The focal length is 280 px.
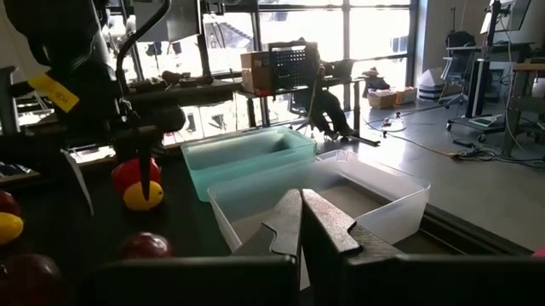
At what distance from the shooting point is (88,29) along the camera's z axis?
0.809ft

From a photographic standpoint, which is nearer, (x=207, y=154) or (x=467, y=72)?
(x=207, y=154)

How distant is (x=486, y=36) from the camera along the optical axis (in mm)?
2813

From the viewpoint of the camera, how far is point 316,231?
78mm

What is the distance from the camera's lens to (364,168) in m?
0.458

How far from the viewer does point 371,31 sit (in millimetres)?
4718

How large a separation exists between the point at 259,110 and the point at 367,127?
164.0 centimetres

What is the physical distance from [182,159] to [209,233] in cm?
38.1

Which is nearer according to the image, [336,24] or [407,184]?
[407,184]

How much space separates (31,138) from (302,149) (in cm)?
38.4

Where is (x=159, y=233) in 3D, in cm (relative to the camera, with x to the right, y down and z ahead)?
(-17.9, 12.0, 41.5)

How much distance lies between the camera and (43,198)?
0.571 metres

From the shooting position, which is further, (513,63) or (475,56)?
(475,56)

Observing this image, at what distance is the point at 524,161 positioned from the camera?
8.128 ft

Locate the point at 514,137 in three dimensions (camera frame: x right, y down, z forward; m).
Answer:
(2.312, -0.162, 2.676)

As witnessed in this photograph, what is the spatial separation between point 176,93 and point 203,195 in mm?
767

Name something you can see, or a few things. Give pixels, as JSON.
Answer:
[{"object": "tall room windows", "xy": [281, 35]}]

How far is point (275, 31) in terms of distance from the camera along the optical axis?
4.033m
